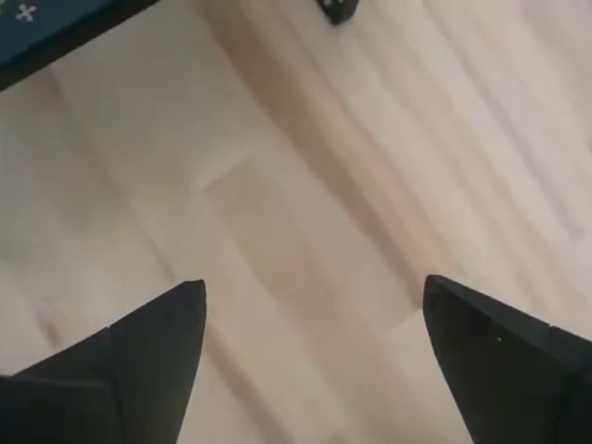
the surface at (433, 122) z distance from camera - 292 mm.
dist the surface at (271, 269) to the surface at (433, 122) - 157 mm.
the surface at (470, 117) / the surface at (262, 413) distance - 254 mm.
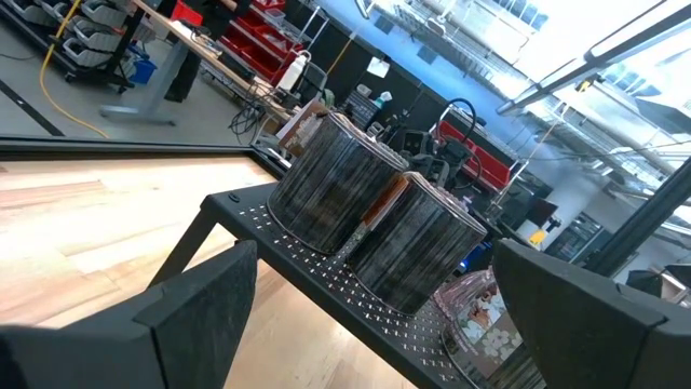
the surface at (72, 64) z distance from camera - 2614 mm.
dist the surface at (593, 82) to the surface at (652, 222) - 3949 mm.
the surface at (543, 283) / the surface at (663, 336) distance - 28 mm.
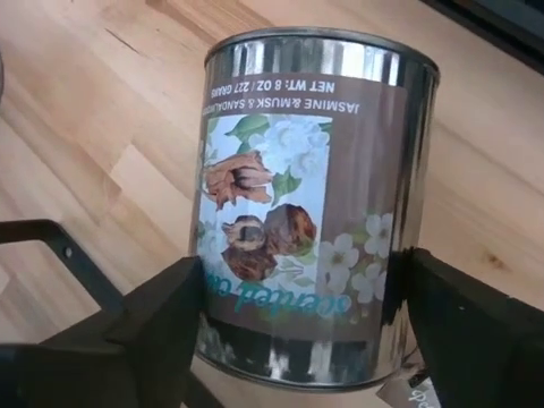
the surface at (476, 283) z distance from camera - 83 mm.
dist the surface at (282, 176) to the surface at (476, 283) - 50 mm.
the surface at (389, 278) / the surface at (122, 210) distance - 119 mm.
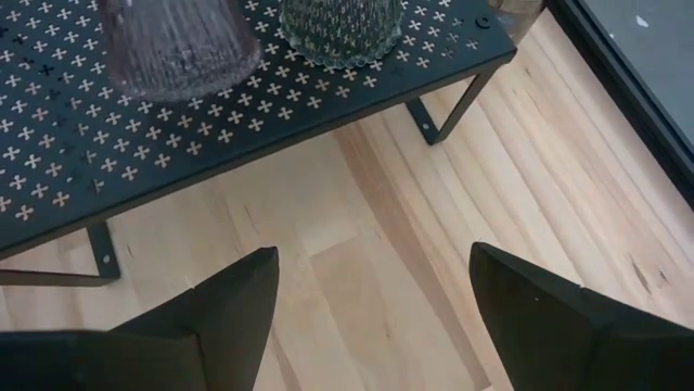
the surface at (28, 153) z distance from camera - 167 mm.
dist the surface at (304, 82) to the surface at (465, 323) - 227 mm.
the surface at (28, 153) / the surface at (318, 186) distance - 196 mm.
